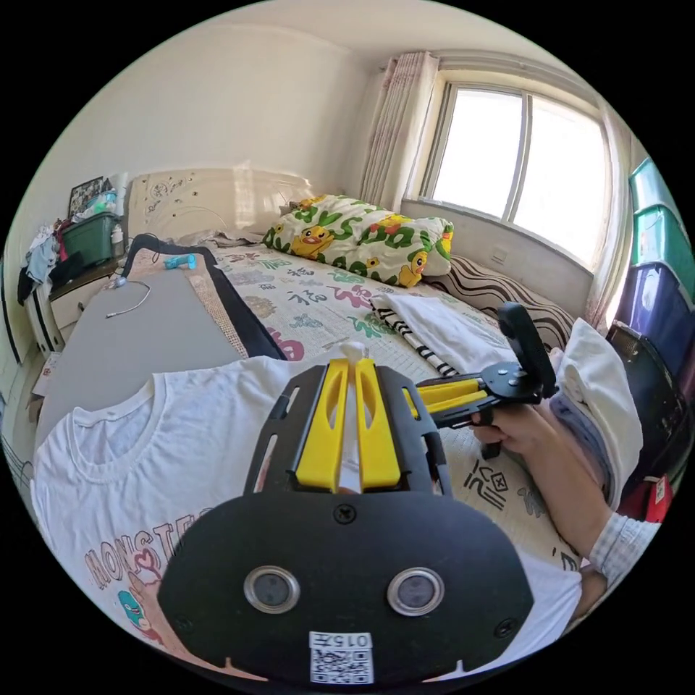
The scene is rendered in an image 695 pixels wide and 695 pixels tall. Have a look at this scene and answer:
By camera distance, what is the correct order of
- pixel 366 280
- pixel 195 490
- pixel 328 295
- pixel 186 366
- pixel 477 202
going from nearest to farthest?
pixel 195 490
pixel 186 366
pixel 328 295
pixel 366 280
pixel 477 202

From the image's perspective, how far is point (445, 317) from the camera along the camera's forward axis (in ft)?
1.908

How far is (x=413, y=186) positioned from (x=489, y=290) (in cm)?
131.9

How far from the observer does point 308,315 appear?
540 millimetres

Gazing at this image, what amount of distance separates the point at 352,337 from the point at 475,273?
108.5 centimetres

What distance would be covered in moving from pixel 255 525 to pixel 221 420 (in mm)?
247

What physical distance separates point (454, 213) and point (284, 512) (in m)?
1.952

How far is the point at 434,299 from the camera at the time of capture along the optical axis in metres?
0.708

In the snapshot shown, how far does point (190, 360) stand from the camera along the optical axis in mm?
313

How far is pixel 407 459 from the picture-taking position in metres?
0.065

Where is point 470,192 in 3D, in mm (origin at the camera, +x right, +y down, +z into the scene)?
(1103, -1461, 1291)

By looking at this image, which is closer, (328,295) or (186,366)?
(186,366)

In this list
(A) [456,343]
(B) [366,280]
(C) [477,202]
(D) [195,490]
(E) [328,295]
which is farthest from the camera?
(C) [477,202]

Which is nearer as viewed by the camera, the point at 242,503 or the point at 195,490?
the point at 242,503

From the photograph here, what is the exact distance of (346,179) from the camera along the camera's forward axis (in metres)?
1.780

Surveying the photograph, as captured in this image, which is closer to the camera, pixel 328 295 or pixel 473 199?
pixel 328 295

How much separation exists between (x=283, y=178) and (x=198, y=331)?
80.73 inches

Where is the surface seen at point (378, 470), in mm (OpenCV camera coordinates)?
(10, 40, 62)

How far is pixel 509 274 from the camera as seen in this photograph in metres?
1.162

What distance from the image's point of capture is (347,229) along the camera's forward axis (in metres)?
1.059

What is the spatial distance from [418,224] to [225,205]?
5.269 ft

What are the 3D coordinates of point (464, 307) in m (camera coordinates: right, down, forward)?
(0.638, -0.258, 1.007)

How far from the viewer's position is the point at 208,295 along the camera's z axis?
21.76 inches
